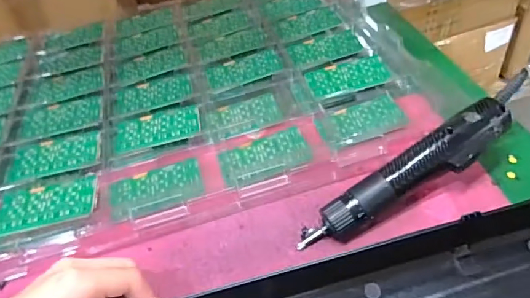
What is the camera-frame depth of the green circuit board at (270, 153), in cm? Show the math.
Edges: (222, 173), (307, 143)
Actual span parallel to the image plane: about 9.5 cm
Span in the image = sqrt((307 - 222)^2 + (173 - 143)^2) = 90 px
Focal length: about 430 px
Depth = focal length * actual span / span in the image = 430 * 9.5 / 90 = 45.4 cm
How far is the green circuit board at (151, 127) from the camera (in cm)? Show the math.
Edges: (112, 142), (200, 118)
Actual span parallel to the image plane: about 10.4 cm
Span in the image = sqrt((200 - 112)^2 + (142 - 118)^2) = 91 px
Depth = focal length * actual span / span in the image = 430 * 10.4 / 91 = 49.1 cm
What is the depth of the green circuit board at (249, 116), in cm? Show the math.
Edges: (207, 127), (279, 106)
Actual span parallel to the image plane: about 8.9 cm
Span in the image = sqrt((279 - 207)^2 + (127 - 106)^2) = 75 px
Depth = focal length * actual span / span in the image = 430 * 8.9 / 75 = 51.0 cm
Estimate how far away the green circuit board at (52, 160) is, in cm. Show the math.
Edges: (7, 168), (99, 147)
Actual span parallel to the image plane: about 10.5 cm
Span in the image = sqrt((99 - 7)^2 + (168 - 147)^2) = 94 px
Depth = focal length * actual span / span in the image = 430 * 10.5 / 94 = 48.0 cm
